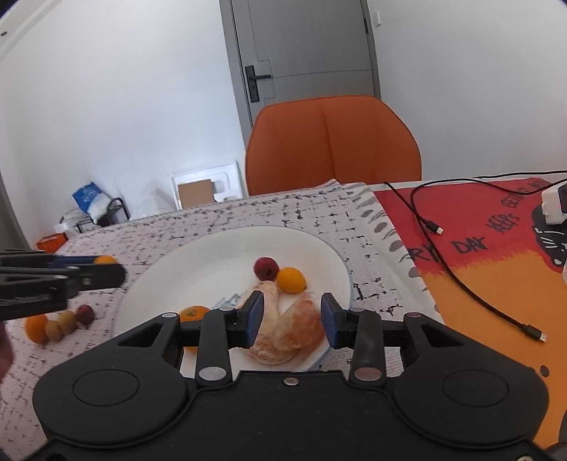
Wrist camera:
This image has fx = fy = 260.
- From where this photo was taken, how far away is the point at x=390, y=99? (Unit: feet)
- 4.3 ft.
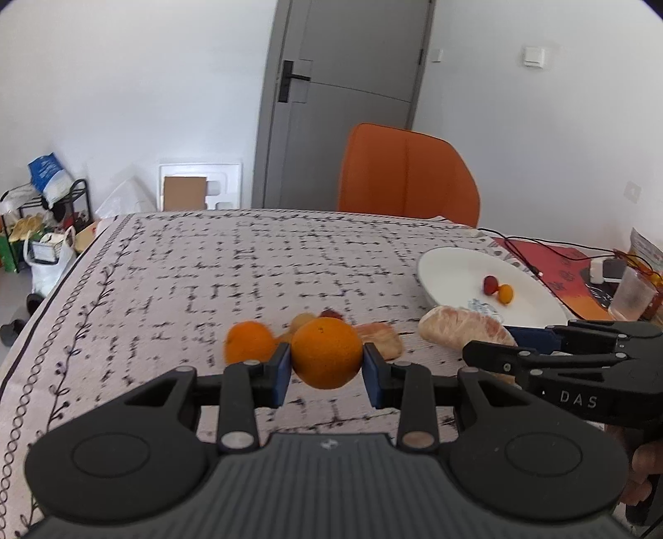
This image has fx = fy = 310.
- From where this photo was taken, how far away is the point at x=69, y=296? (Unit: feet)
- 0.8 ft.
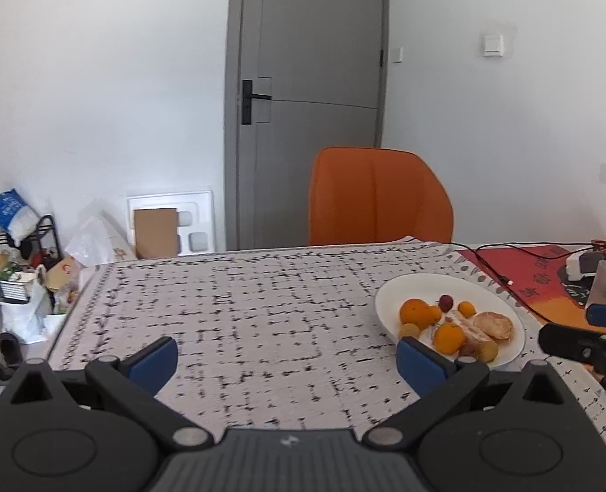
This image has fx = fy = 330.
- From where this photo was taken, how far away is the point at x=256, y=288? (Unit: feet)
- 1.6 ft.
